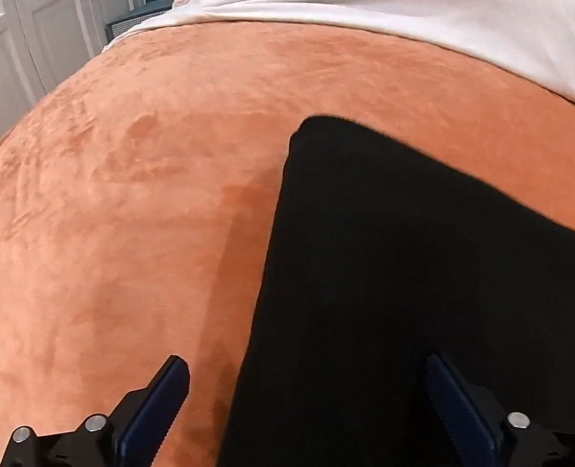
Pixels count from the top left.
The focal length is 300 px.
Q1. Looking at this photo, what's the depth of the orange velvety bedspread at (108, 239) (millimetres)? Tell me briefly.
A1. The orange velvety bedspread at (108, 239) appears at a camera distance of 176 millimetres.

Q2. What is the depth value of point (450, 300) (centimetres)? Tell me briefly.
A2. Measured from the camera, point (450, 300) is 11.1 centimetres away.

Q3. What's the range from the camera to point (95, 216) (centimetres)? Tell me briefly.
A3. Looking through the camera, point (95, 216) is about 18.9 centimetres away.

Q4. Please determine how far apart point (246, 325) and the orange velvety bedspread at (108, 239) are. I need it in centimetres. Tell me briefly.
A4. Point (246, 325) and the orange velvety bedspread at (108, 239) are 11.2 centimetres apart.

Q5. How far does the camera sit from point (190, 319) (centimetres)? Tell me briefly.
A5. The depth of point (190, 319) is 14.3 centimetres.

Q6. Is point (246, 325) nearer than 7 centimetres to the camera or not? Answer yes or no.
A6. No.

